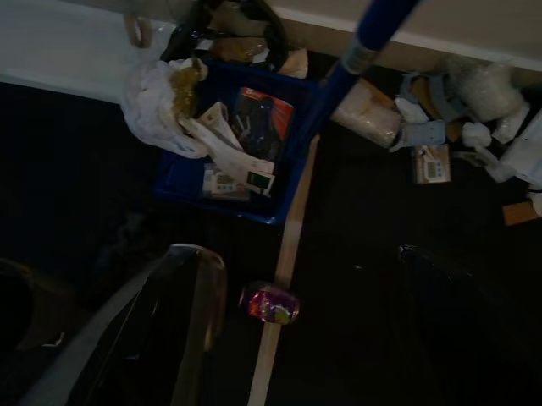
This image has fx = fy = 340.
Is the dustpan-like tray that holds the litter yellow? No, it is blue.
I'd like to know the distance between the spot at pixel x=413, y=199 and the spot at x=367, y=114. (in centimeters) 19.1 centimetres
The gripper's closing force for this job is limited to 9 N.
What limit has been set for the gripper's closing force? The gripper's closing force is limited to 9 N.
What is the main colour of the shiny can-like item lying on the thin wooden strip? The shiny item is mainly purple.
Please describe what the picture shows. The picture shows a dim view of a dark floor with assorted litter, some of it gathered in a tray and some piled near the wall, alongside a thin wooden strip with a shiny item lying on it.
